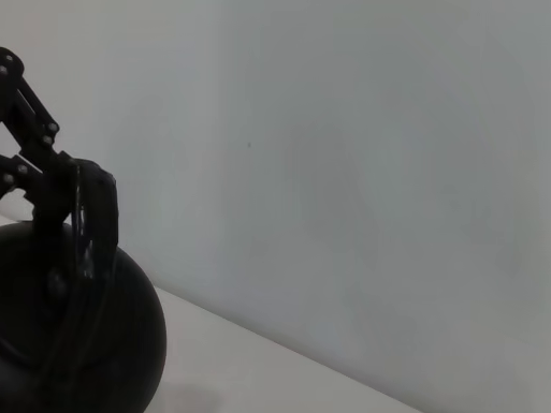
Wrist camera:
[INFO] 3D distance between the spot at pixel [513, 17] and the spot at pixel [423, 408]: 26 centimetres.
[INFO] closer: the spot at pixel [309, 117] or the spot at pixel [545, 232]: The spot at pixel [545, 232].
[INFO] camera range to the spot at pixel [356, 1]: 42 centimetres.
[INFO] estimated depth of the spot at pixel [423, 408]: 44 centimetres.
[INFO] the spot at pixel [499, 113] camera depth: 37 centimetres.
